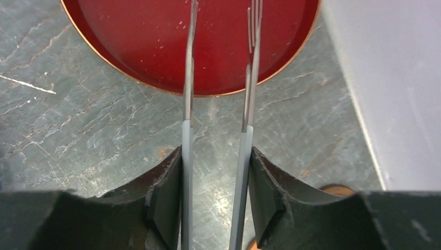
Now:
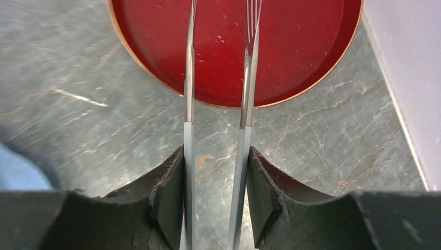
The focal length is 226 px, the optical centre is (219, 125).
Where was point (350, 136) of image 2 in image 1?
[311, 126]
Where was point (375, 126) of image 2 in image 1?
[334, 116]
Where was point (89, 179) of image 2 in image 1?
[35, 174]
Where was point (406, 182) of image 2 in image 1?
[362, 169]
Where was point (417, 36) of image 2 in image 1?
[371, 30]
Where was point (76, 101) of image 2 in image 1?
[19, 87]
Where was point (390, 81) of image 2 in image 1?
[348, 73]
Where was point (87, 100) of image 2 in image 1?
[32, 86]
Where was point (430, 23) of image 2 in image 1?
[381, 18]
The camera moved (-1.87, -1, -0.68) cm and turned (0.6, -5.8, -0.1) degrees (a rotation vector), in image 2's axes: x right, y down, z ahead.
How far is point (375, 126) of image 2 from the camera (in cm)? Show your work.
In image 1: (334, 116)
Lens distortion: small
With the camera's turn undone = (334, 116) rotated by (-0.6, 5.8, 0.1) degrees = (364, 118)
Disparity in x = 364 - 375 = -11 px
Pixels from centre = 364 - 219 = 145 px
Depth = (focal length * move right - pixels from centre * move ahead) / disparity = (226 * (-1.87) - 145 * (-0.68)) / (-11) = (-422.62 - (-98.6)) / (-11) = -324.02 / (-11) = 29.5 cm
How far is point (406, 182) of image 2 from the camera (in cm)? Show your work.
In image 1: (362, 169)
Lens distortion: small
With the camera's turn undone = (362, 169) rotated by (-0.6, 5.8, 0.1) degrees = (397, 175)
Disparity in x = 397 - 406 = -9 px, too small to triangulate
Depth by eye ~ 28.9 cm
